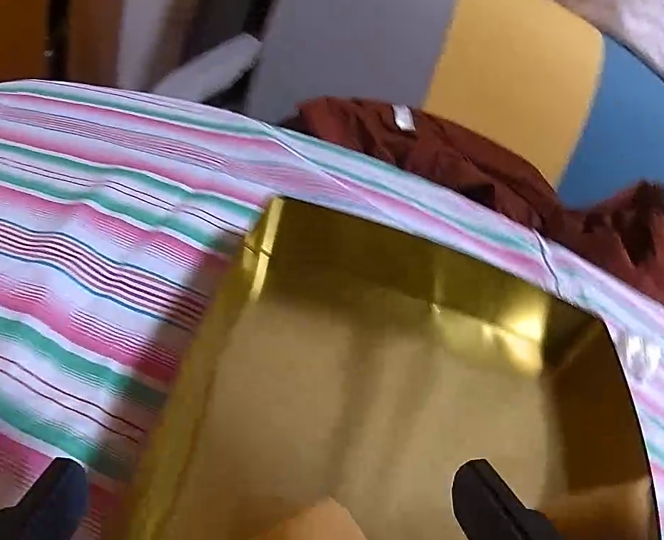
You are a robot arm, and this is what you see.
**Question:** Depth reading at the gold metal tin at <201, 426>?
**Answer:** 19.7 cm

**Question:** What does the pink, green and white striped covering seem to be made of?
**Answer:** Woven fabric

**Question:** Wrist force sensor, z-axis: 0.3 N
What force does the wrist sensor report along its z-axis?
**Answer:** 0.3 N

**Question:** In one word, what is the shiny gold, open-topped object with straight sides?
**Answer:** Box

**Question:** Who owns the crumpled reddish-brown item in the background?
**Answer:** I can't tell from the photo who owns it.

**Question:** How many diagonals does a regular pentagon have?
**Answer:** A regular pentagon has five diagonals.

